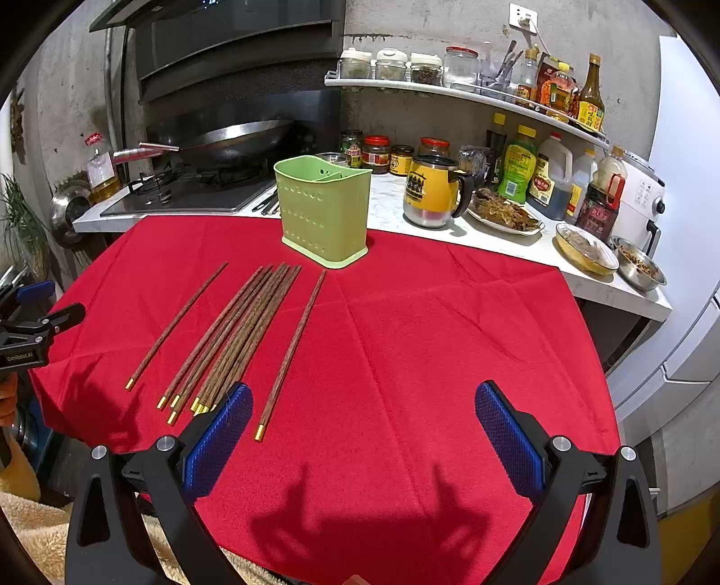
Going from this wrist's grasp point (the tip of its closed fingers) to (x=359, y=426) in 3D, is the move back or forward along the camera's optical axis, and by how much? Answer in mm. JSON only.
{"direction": "forward", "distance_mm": 106}

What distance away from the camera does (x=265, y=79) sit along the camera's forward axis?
626mm

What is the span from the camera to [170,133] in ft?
2.539

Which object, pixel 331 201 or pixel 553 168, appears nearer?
pixel 331 201

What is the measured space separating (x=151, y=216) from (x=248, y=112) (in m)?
0.484

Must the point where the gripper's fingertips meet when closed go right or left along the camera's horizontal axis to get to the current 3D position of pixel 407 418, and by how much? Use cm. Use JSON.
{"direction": "right", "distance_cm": 4.0}

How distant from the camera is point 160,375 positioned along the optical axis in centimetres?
24.9

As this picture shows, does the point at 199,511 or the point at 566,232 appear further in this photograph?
the point at 566,232

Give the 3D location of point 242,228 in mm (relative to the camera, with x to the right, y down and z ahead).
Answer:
(-231, -150, 480)

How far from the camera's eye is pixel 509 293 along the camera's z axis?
0.376m

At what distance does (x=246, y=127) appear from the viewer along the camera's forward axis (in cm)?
71.6

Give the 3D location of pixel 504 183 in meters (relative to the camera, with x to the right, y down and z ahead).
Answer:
(0.420, -0.368, 0.688)

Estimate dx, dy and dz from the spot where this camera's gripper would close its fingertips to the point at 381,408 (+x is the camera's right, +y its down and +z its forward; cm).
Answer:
(1.6, 5.9, 11.9)

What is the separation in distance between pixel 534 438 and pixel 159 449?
115 millimetres

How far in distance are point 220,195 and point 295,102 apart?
39.8cm

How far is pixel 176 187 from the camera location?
68.6cm

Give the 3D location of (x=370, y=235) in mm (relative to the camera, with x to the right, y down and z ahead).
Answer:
(13, -125, 473)

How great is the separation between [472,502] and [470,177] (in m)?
0.462

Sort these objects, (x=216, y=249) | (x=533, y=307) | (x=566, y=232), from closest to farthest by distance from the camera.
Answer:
1. (x=533, y=307)
2. (x=216, y=249)
3. (x=566, y=232)

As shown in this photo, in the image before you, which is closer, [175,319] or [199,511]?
[199,511]

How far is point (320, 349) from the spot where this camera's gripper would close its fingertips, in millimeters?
173

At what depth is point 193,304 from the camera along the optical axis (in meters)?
0.333

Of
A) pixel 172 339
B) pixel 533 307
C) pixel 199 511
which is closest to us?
pixel 199 511

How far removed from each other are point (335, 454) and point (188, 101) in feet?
3.970

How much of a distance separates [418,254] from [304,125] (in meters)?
0.638

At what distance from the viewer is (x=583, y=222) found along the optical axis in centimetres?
54.5

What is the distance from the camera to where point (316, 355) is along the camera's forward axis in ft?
0.950
